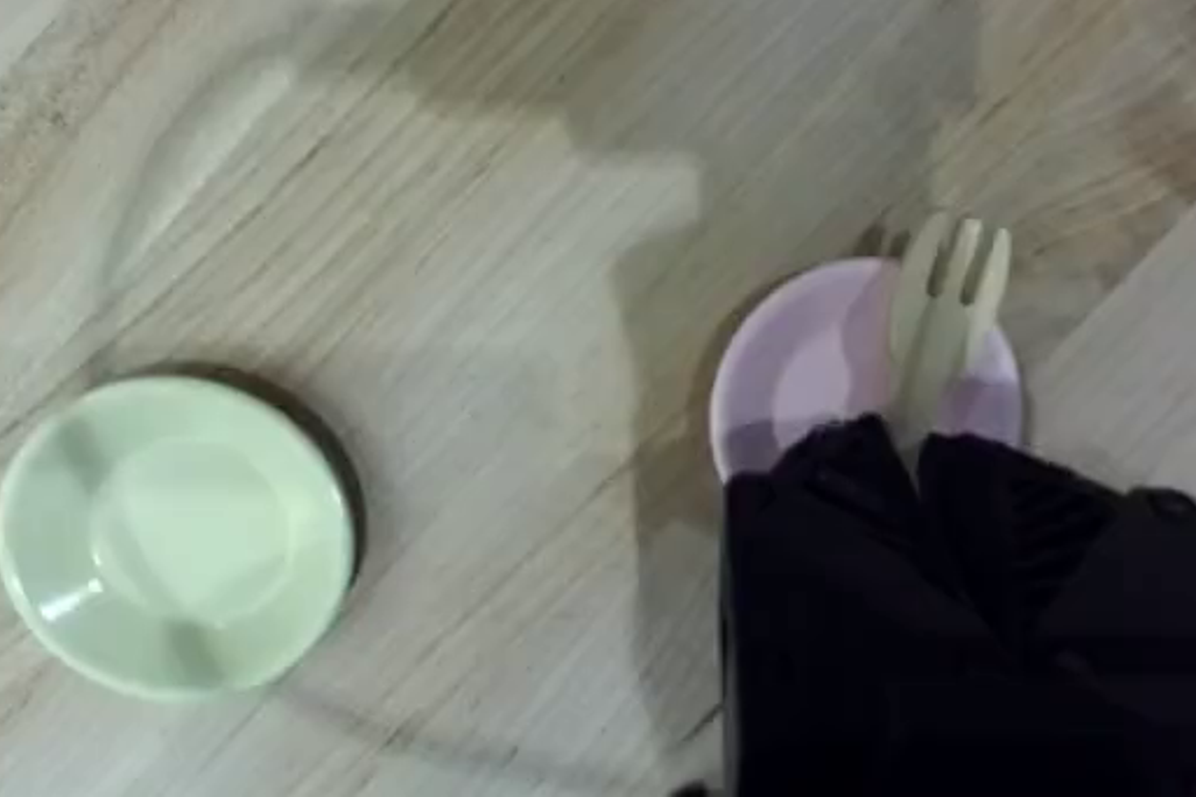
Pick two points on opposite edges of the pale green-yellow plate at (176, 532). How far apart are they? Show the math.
Physical span ≈ 7.9 cm
Edge pixels: (174, 376), (174, 700)
Apparent span = 700 - 376 = 324 px
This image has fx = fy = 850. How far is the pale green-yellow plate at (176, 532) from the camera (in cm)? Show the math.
Depth = focal length * physical span / apparent span = 850 * 7.9 / 324 = 20.7 cm
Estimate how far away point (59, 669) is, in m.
0.210
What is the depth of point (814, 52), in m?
0.207
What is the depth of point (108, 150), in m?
0.194
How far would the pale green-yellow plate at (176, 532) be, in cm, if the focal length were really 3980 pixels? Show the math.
Depth = focal length * physical span / apparent span = 3980 * 7.9 / 324 = 97.0 cm
